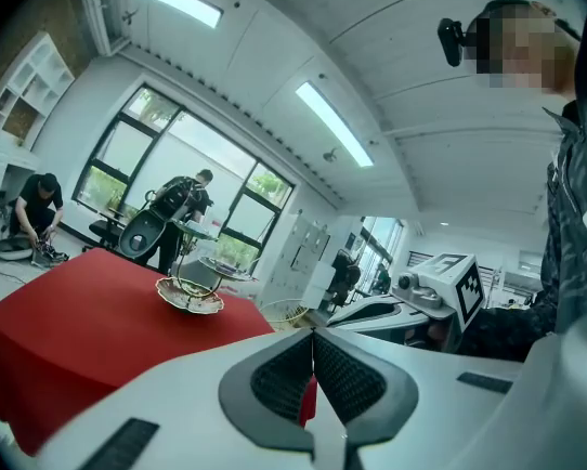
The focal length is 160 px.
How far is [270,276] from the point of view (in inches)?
109.82

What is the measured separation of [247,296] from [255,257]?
2.877 feet

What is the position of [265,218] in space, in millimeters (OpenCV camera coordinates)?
(-579, -352, 3430)

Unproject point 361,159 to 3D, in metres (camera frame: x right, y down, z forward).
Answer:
(0.821, -0.954, 1.845)

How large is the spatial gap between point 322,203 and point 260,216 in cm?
142.2

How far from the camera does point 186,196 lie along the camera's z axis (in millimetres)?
1433

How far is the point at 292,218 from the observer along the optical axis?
9.940ft

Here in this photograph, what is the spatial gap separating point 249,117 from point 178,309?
10.129 ft

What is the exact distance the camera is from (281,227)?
3196 mm

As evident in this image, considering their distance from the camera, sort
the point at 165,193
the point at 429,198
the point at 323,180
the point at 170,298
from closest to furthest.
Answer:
the point at 170,298
the point at 165,193
the point at 429,198
the point at 323,180

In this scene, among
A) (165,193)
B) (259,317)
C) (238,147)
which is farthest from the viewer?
(238,147)

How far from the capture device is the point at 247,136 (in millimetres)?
2654

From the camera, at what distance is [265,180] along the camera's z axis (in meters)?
3.301

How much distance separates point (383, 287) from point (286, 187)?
3.432m

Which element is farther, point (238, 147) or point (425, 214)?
point (238, 147)

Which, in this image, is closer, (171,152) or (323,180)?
(171,152)

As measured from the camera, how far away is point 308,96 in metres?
1.355

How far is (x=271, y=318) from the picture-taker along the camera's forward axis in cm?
277.3

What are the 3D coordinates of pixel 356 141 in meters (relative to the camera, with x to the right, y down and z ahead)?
(0.678, -1.057, 1.610)

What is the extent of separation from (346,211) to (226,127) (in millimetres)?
3000

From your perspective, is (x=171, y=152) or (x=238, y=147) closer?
(x=171, y=152)

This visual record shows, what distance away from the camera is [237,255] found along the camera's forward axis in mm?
3231

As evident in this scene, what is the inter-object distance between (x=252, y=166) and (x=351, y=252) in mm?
3351
